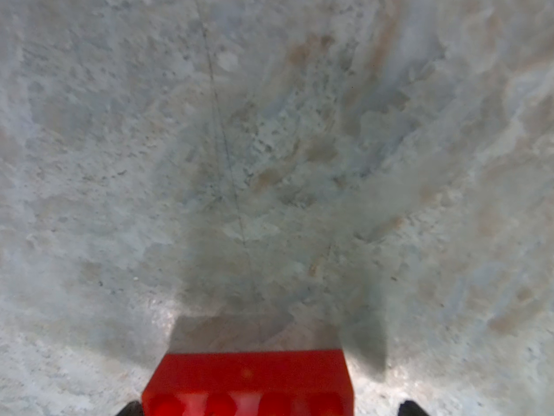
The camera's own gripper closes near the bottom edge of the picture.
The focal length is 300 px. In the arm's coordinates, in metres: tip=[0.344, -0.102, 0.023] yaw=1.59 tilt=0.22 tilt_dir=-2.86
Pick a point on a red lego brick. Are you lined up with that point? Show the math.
Red lego brick: at (245, 414)
Where the gripper would land: (271, 412)
Offset right in the picture ≈ -0.008 m
Offset up in the picture ≈ 0.006 m
Picture right, in the arm's axes = (cos(yaw), sin(yaw)) = (cos(1.59), sin(1.59)) = (-0.019, 1.000)
Picture up, in the arm's axes = (-sin(yaw), cos(yaw)) = (-1.000, -0.019)
Move = offset right · picture right + offset up · picture up = -0.008 · (-0.019, 1.000) + 0.006 · (-1.000, -0.019) = (-0.006, -0.008) m
Goal = tip + move = (0.344, -0.102) + (-0.006, -0.008) = (0.338, -0.110) m
Distance to move = √((-0.006)² + (-0.008)²) = 0.010 m
Lined up (within 0.02 m)? 0.010 < 0.02, so yes
